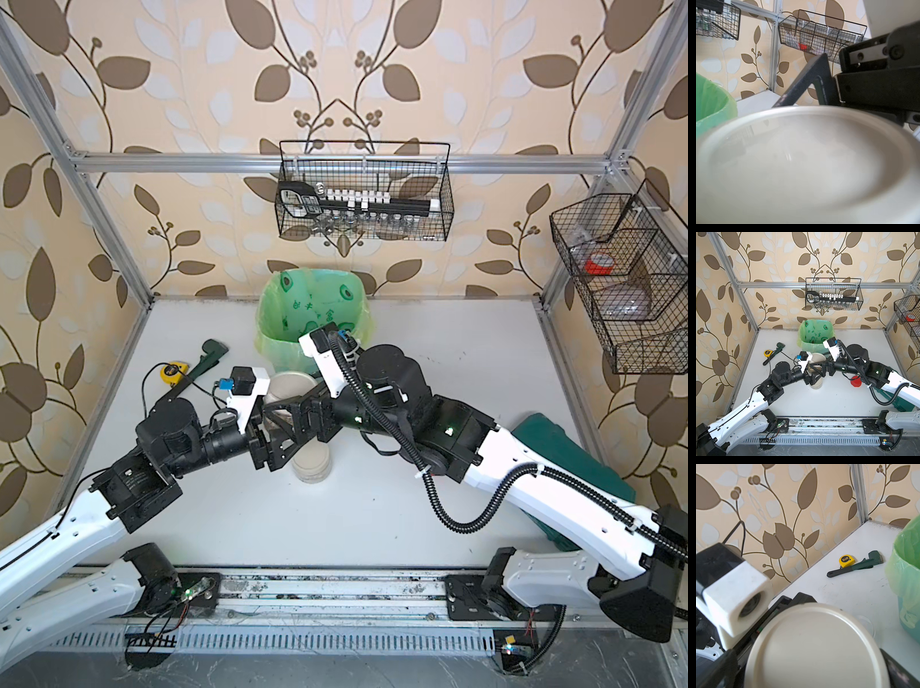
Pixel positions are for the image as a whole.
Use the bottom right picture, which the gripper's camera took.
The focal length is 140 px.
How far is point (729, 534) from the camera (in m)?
0.552
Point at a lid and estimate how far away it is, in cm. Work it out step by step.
Pixel: (815, 671)
Edge pixels: (750, 653), (881, 653)
Apparent size = 881 - 750 = 131 px
Actual size ≈ 8.1 cm
Distance = focal length × actual size / apparent size = 140 × 8.1 / 131 = 8.7 cm
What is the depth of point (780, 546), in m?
0.663
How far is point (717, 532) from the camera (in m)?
0.532
